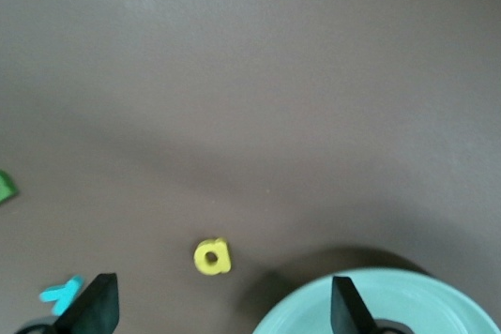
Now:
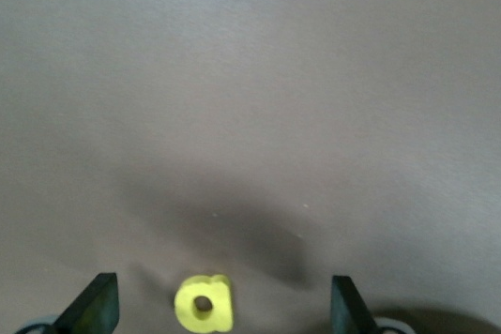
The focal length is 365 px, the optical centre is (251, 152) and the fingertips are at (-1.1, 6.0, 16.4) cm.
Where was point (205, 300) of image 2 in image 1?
[212, 254]
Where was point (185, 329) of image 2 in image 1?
[201, 273]
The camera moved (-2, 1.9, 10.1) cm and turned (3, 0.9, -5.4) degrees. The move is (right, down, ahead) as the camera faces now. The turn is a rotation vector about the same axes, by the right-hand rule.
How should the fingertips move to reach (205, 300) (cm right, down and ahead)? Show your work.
In image 1: (212, 254)
Lens distortion: small
Corrected for the turn = (212, 254) rotated by (-3, -0.9, 5.4) degrees = (195, 271)
Shift in y = 271 − 300 = -29 px
Pixels from centre = 271 − 152 = 119 px
Depth = (focal length × move down − pixels from centre × move ahead) ÷ shift = (365 × 1.9 − 119 × 10.1) ÷ (-29) = (693.5 − 1201.9) ÷ (-29) = -508.4 ÷ (-29) = 17.5 cm
Right of the camera = (x − centre x) × depth ÷ focal length = (205 − 251) × 17.5 ÷ 365 = -2.2 cm
Down from the camera = (y − centre y) × depth ÷ focal length = (300 − 152) × 17.5 ÷ 365 = 7.1 cm
From the fingertips = (right, down, depth) − fingertips = (-2.2, 7.1, 17.5) − (-1.1, 6.0, 16.4) = (-1.1, 1.1, 1.1) cm
Would the fingertips close on that exact spot? maybe
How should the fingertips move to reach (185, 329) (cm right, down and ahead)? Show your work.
In image 1: (201, 273)
Lens distortion: small
Corrected for the turn = (201, 273) rotated by (-3, -0.9, 5.4) degrees = (182, 289)
Shift in y = 289 − 329 = -40 px
Pixels from centre = 289 − 152 = 137 px
Depth = (focal length × move down − pixels from centre × move ahead) ÷ shift = (365 × 1.9 − 137 × 10.1) ÷ (-40) = (693.5 − 1383.7) ÷ (-40) = -690.2 ÷ (-40) = 17.3 cm
Right of the camera ≈ -3.2 cm
Down from the camera ≈ 8.5 cm
From the fingertips = (right, down, depth) − fingertips = (-3.2, 8.5, 17.3) − (-1.1, 6.0, 16.4) = (-2.1, 2.5, 0.9) cm
Would the fingertips close on that exact spot? no
